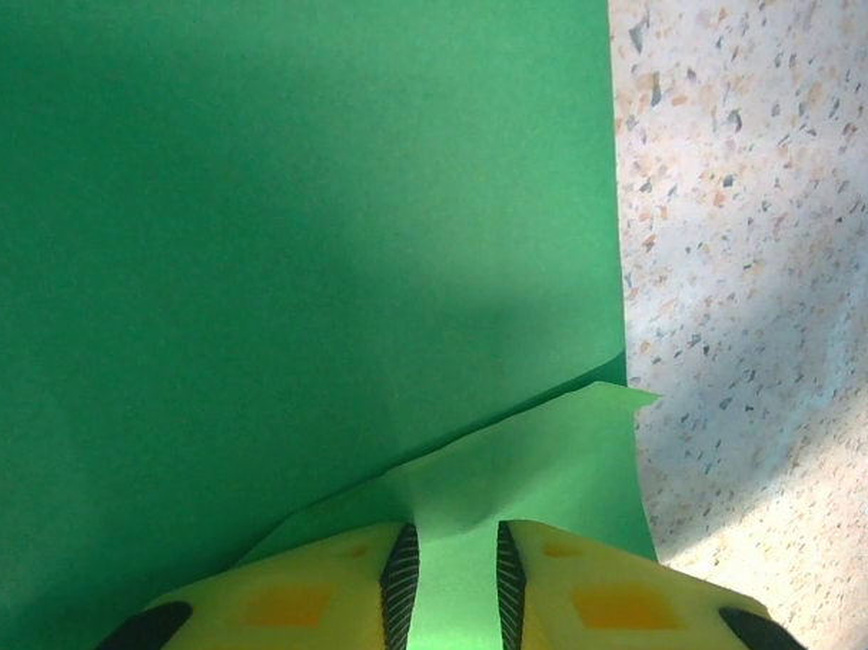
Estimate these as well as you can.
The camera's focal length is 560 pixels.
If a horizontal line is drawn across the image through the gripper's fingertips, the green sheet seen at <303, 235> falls above it.
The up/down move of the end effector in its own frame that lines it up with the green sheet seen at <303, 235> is 5.4 cm up.
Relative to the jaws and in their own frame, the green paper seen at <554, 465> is 1.9 cm to the right, 0.6 cm up and 1.4 cm forward.
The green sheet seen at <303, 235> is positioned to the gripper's left.
